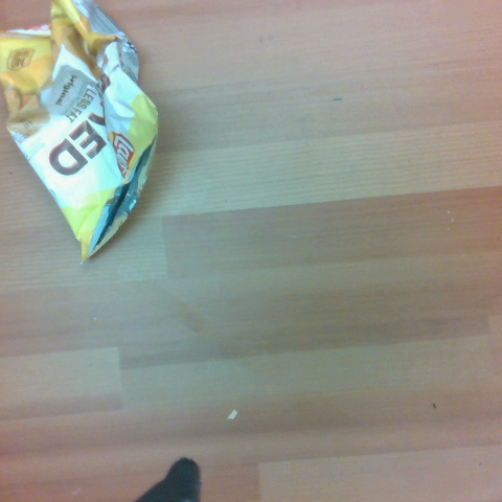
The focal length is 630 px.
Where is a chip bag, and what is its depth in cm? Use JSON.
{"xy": [83, 122], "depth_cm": 41.3}
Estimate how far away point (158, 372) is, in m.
0.427
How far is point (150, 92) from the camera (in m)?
0.432
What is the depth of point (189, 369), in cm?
42.7
